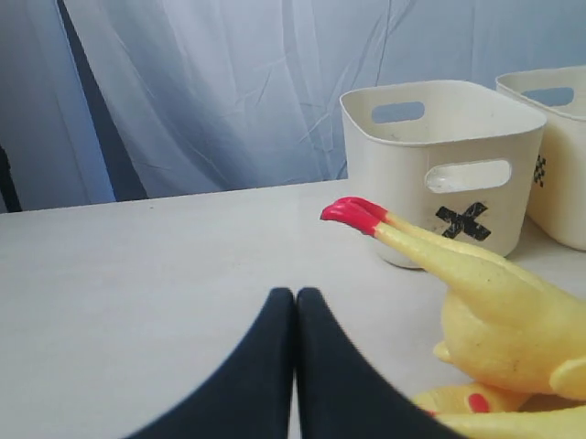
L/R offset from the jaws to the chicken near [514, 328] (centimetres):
right by 13.0
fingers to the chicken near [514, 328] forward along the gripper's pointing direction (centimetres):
12.5
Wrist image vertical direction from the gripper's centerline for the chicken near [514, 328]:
down
